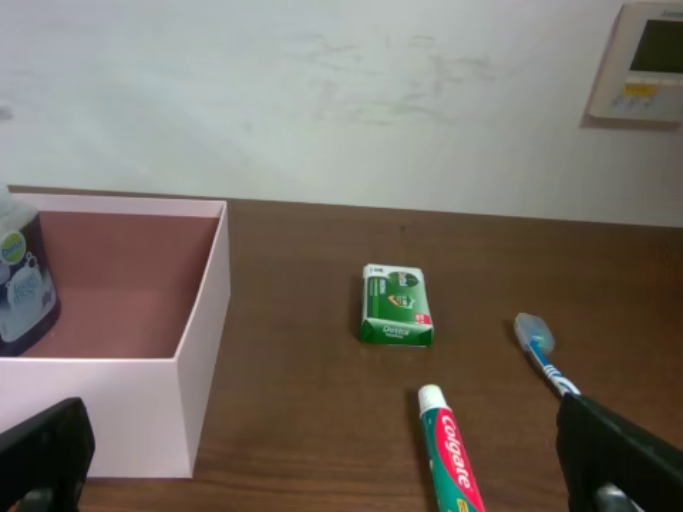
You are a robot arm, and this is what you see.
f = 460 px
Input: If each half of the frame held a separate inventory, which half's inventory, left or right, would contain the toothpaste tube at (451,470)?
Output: right
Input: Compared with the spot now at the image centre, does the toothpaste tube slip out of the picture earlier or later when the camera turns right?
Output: later
